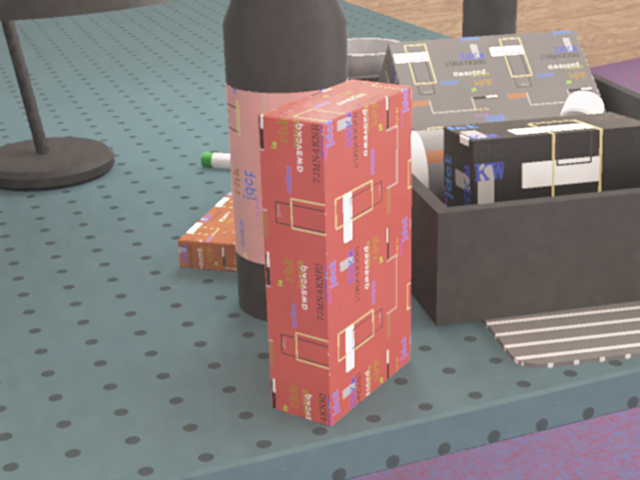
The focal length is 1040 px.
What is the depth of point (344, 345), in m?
0.547
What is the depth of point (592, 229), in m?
0.654
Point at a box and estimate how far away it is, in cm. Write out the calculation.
Pixel: (337, 245)
Edges: (335, 86), (335, 422)
Span in the image = 422 - 86 = 336 px
Actual span ~ 17.8 cm
Distance from the camera = focal length * actual span / span in the image = 1040 * 17.8 / 336 = 55.1 cm
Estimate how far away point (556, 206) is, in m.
0.642
